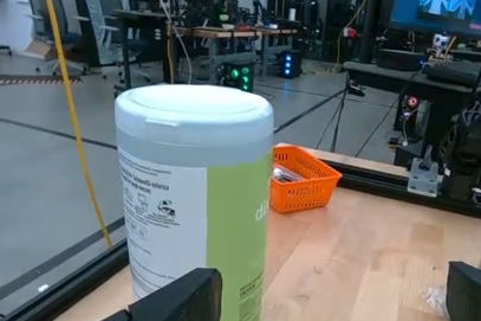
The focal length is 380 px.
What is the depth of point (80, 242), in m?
1.911
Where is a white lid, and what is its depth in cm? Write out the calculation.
Position in the image: (188, 115)
Edges: (116, 113), (272, 117)
Apparent span = √((272 − 116)² + (117 − 113)²) = 156 px
True span ≈ 9.8 cm
Distance from the camera = focal length × true span ÷ apparent span = 380 × 9.8 ÷ 156 = 23.9 cm
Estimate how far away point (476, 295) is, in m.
0.090
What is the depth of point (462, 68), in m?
1.056
